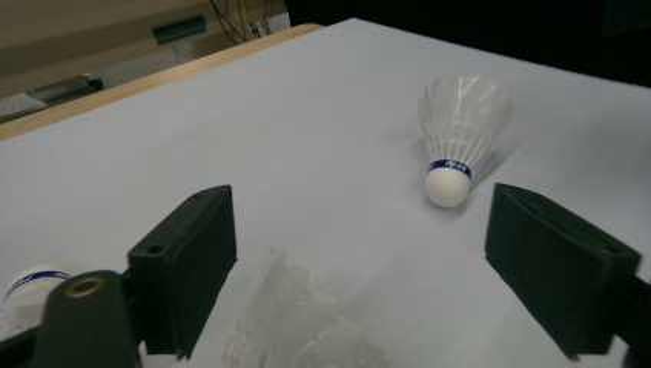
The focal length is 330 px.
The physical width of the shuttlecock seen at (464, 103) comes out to 0.049 metres.
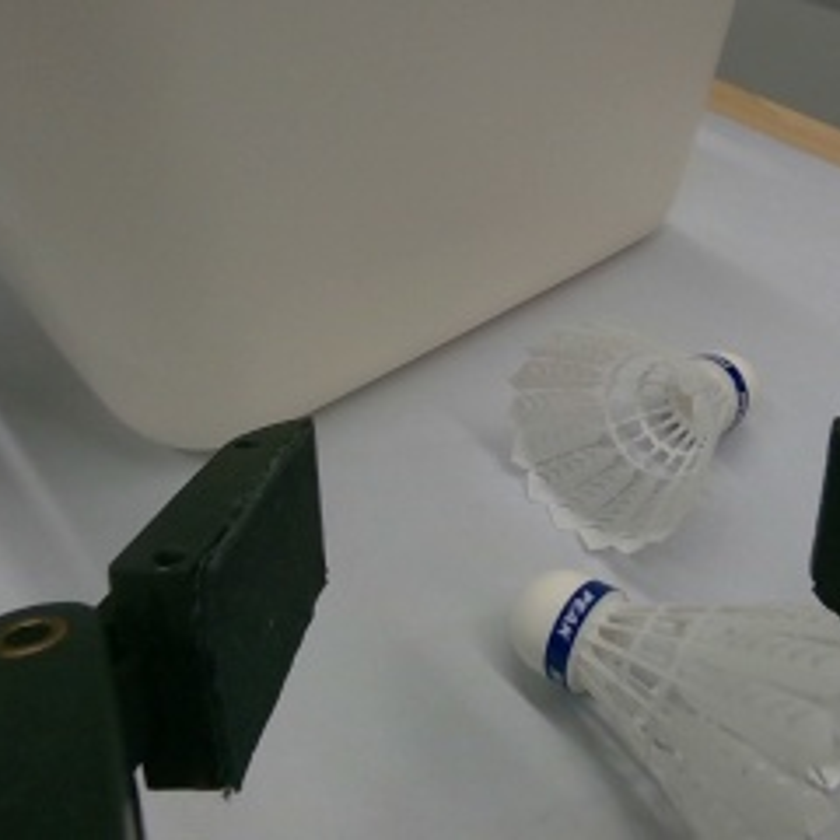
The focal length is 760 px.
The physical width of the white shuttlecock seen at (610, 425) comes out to 0.061 metres.
